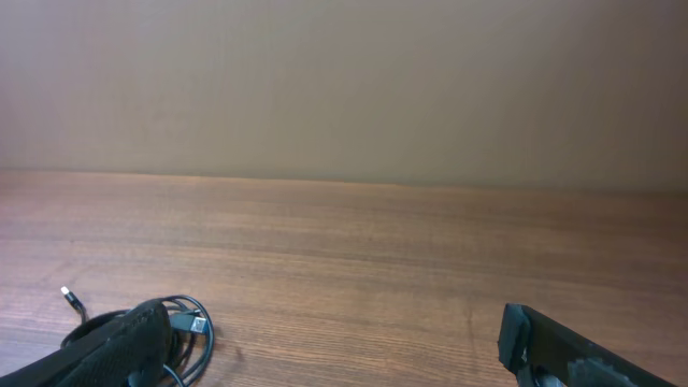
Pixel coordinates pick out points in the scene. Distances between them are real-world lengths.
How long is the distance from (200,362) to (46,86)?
0.666 metres

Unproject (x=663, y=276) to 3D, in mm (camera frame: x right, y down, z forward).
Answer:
(363, 95, 388)

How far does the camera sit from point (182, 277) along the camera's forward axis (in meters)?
0.404

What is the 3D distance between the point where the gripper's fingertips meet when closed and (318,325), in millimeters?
259

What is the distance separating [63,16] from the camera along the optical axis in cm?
59.5

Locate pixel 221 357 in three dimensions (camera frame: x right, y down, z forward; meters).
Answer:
(-0.104, 0.145, 0.304)

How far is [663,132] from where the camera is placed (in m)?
0.547

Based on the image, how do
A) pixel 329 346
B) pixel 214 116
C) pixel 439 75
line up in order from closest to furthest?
pixel 329 346
pixel 439 75
pixel 214 116

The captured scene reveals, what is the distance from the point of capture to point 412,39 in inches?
21.25

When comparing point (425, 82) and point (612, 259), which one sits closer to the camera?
point (612, 259)

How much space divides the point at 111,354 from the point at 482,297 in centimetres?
36.2

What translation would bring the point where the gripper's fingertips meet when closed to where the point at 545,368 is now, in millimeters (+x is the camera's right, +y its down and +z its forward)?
(47, 5, -16)

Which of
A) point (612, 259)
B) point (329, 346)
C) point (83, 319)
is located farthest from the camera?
point (612, 259)

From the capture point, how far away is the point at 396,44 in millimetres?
546

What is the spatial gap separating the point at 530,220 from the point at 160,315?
1.740 ft

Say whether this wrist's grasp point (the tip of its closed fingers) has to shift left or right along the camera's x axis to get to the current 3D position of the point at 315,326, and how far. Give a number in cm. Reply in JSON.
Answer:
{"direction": "left", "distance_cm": 2.4}

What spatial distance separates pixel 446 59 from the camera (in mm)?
546

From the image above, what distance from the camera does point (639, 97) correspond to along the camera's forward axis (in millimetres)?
530

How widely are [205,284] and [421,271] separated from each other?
0.248 meters

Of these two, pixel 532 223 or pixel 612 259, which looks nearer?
pixel 612 259

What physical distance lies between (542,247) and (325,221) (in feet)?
0.958

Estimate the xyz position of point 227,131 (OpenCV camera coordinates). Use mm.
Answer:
(-211, -114, 649)

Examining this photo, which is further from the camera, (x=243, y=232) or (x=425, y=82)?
(x=425, y=82)

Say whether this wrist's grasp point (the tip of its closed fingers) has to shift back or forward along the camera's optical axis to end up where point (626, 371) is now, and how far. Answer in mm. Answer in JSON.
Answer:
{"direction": "back", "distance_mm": 34}

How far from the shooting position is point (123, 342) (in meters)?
0.074

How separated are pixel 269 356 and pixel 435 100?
1.500 feet

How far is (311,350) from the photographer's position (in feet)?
1.012
